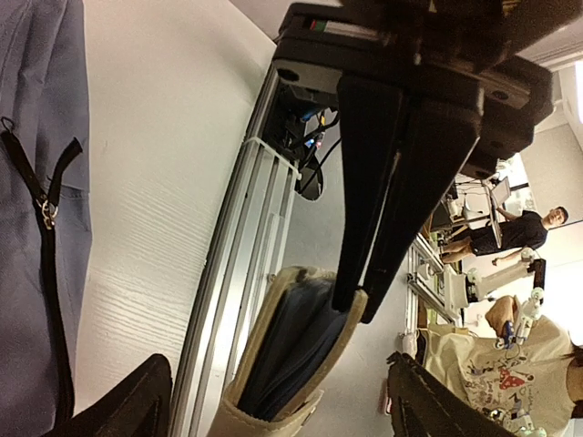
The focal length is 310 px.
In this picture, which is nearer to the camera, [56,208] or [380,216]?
[380,216]

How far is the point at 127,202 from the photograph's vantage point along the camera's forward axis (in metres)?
0.271

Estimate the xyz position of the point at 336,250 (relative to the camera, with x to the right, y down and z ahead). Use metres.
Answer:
(0.086, 0.062, 0.499)

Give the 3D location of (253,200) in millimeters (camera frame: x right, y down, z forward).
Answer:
(-37, -15, 383)

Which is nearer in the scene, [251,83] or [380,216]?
[380,216]

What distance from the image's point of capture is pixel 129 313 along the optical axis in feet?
0.809

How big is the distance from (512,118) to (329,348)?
0.103 meters

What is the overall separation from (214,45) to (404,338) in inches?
27.06

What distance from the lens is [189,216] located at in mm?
321

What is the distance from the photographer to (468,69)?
79mm

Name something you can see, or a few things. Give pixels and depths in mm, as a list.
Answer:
- black zipper (45, 215): 147 mm

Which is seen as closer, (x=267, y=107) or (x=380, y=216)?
(x=380, y=216)

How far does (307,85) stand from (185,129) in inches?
10.77

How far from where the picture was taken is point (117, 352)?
0.747ft

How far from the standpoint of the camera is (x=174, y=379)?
26.2 centimetres

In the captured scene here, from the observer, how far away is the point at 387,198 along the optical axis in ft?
0.294

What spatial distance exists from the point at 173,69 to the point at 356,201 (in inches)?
13.56

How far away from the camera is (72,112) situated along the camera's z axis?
0.188 m
